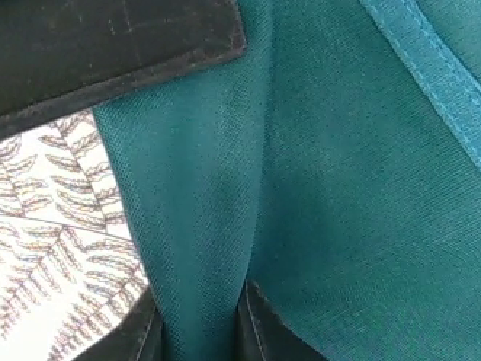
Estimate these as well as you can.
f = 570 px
I need to move sideways to line up with the napkin at pixel (442, 157), and the move is 2 inches right.
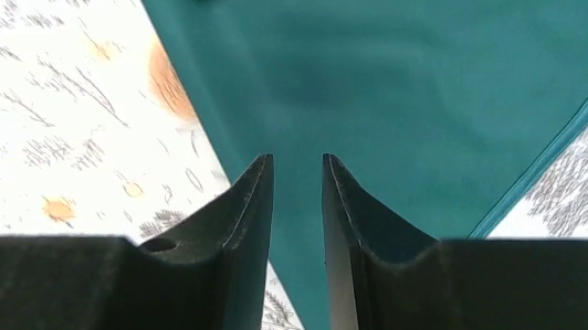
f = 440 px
I need to move sideways to line up with the napkin at pixel (411, 6), and the move is 2 inches right.
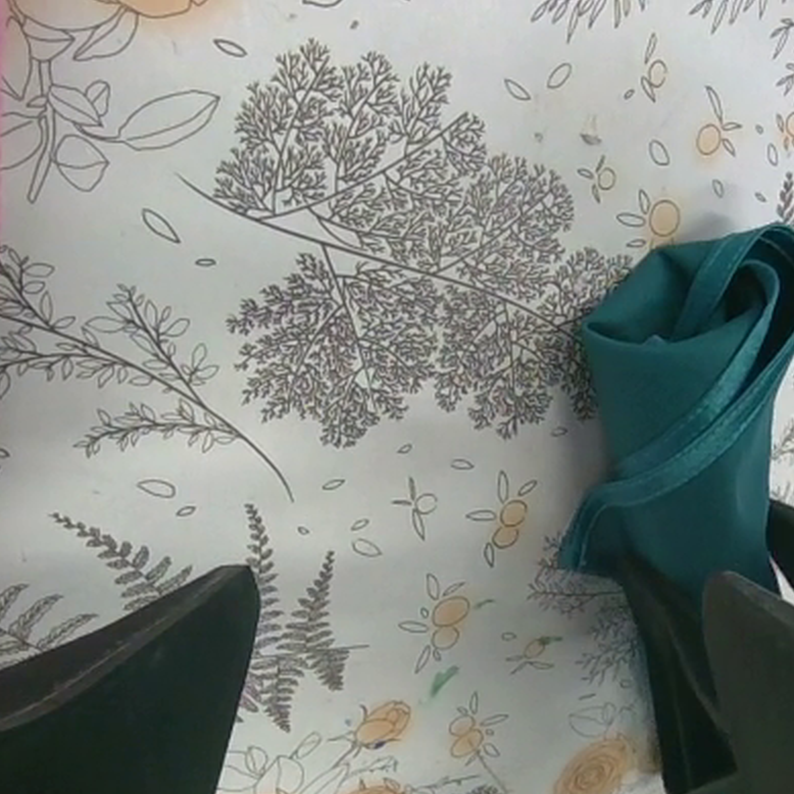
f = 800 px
I need to move sideways to line up with the napkin at pixel (695, 394), and the move is 2 inches right.
